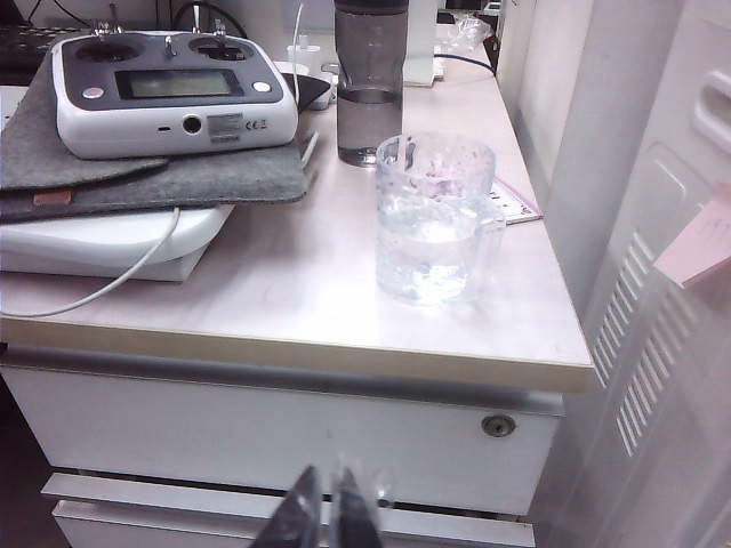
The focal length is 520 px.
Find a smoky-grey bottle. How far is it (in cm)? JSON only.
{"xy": [369, 81], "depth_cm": 51.6}
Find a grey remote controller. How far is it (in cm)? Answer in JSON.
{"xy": [171, 93], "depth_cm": 38.3}
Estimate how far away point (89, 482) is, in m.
0.480
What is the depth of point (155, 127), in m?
0.368
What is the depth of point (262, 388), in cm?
37.4
